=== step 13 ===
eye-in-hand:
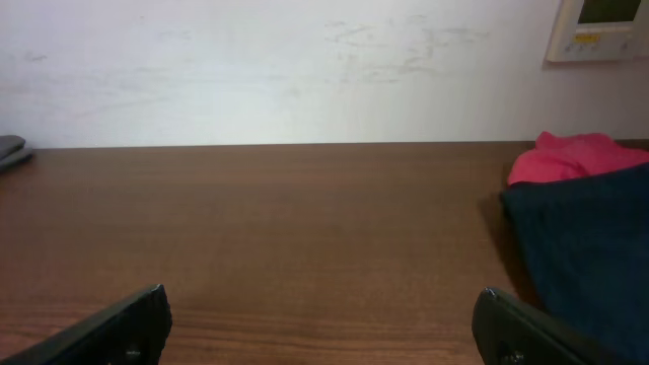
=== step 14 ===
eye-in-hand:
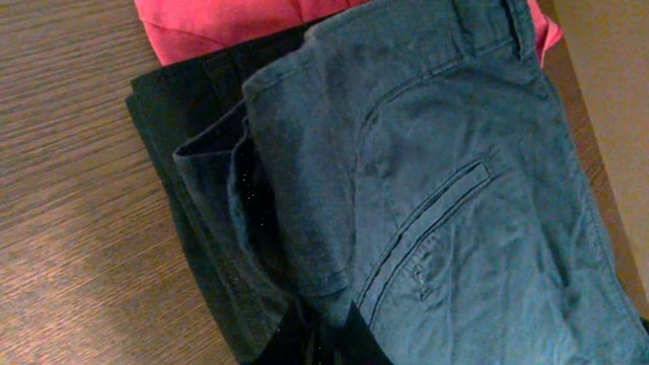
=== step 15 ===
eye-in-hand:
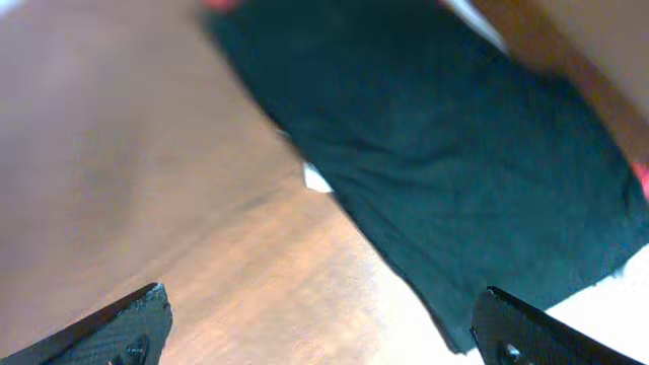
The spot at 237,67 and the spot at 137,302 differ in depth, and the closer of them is the spot at 137,302.
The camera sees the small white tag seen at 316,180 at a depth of 40.1 cm.
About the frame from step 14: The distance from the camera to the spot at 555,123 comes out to 19.4 cm.
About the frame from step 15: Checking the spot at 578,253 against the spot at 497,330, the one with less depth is the spot at 497,330.
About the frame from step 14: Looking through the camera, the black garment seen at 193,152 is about 11.5 cm away.
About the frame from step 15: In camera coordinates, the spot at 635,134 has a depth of 40.3 cm.
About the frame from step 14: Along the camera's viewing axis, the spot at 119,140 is 14.5 cm out.
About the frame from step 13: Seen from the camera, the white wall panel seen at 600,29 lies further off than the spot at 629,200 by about 14.3 cm.
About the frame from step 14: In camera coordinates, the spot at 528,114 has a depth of 19.2 cm.
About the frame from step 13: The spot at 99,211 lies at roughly 46.1 cm from the camera.
